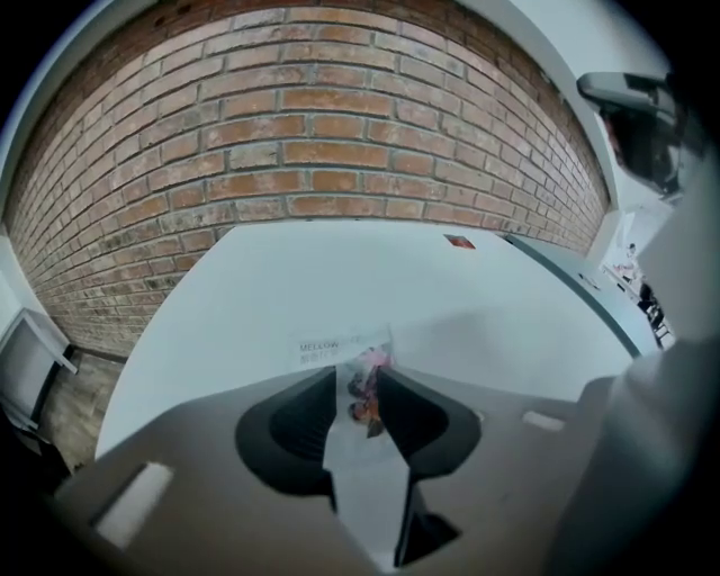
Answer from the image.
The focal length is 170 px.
Input: distance from camera to the point at <252, 172>?
Output: approx. 28.2 centimetres
Input: Quick check: how far is the point at <507, 351> from the point at <308, 344>?
Output: approx. 18.7 centimetres
Input: What's the as-the-crow-flies distance from the point at <422, 248> to the point at <227, 214>?
Output: approx. 42.9 centimetres
Input: Report the depth value at the point at <227, 214>.
Output: approx. 31.6 centimetres
Input: From where this photo was taken, how far away is the point at <507, 351>?
Output: approx. 12.9 centimetres
Input: Where along the depth axis is the point at <273, 138>, counting from the camera?
Output: approx. 25.3 centimetres
